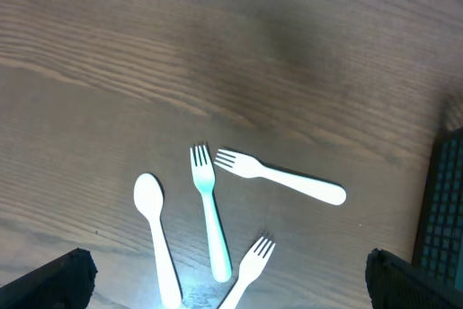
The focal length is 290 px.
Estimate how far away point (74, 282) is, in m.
0.09
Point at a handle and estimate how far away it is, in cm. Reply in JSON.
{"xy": [221, 267], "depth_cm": 33.8}
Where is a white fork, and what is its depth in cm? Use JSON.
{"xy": [239, 163], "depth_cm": 35.4}
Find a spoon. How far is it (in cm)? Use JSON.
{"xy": [147, 195], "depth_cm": 35.1}
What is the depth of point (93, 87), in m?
0.37
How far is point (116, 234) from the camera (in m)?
0.35
